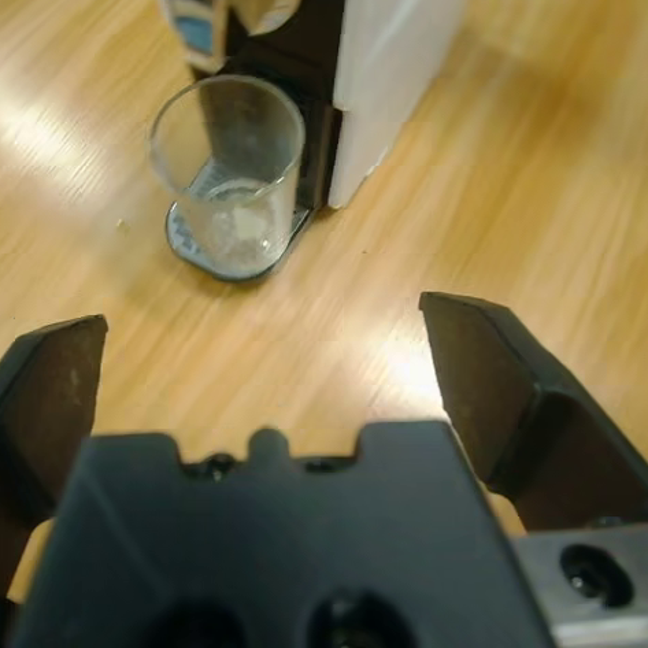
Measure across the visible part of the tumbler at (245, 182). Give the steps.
Actual size ≈ 10.2 cm
Opposite edges: (201, 82), (278, 256)
Size in the image = √((278 - 201)² + (256 - 82)²) = 190 px
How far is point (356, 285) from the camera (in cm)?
28.8
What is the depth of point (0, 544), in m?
0.077
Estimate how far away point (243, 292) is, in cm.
28.8
